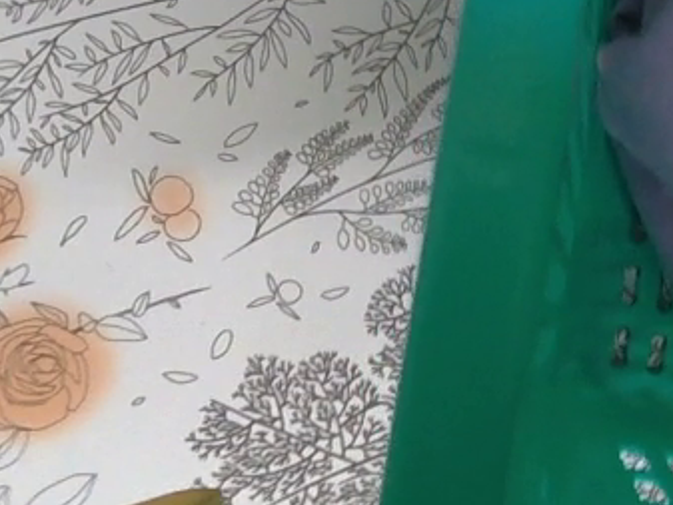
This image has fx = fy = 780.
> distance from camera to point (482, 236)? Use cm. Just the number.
8.3
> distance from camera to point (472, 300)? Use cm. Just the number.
8.3
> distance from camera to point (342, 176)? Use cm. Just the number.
19.0
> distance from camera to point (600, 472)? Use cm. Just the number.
18.1
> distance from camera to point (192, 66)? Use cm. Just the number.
19.5
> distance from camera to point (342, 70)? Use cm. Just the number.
19.1
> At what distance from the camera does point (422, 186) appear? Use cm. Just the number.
18.8
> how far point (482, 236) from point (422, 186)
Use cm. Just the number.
10.7
